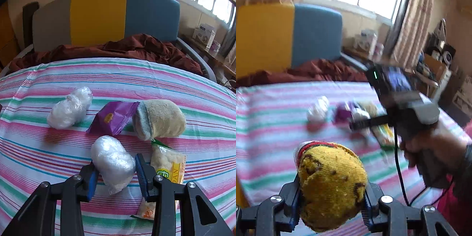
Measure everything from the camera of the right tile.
Q: Estimate depth: the striped tablecloth @ (266, 146).
A: about 9.2 inches
Q: Judging from the image, how far is the rolled yellow sock @ (333, 187) from the striped tablecloth @ (266, 146)?
A: about 8.5 inches
Q: how far is it the point at (249, 209) to the point at (396, 203)
A: about 3.3 inches
Q: Work out how far the point at (417, 53) is from the camera's viewpoint.
A: about 62.8 inches
Q: How far from the camera would you say the point at (372, 62) is?
A: about 42.0 inches
Q: How far would I have to move to get from the point at (275, 174) to the point at (241, 204) in a straight line?
A: about 3.0 inches
Q: Of the two, the point at (275, 174) and the point at (249, 209), which is closest to the camera?
A: the point at (249, 209)
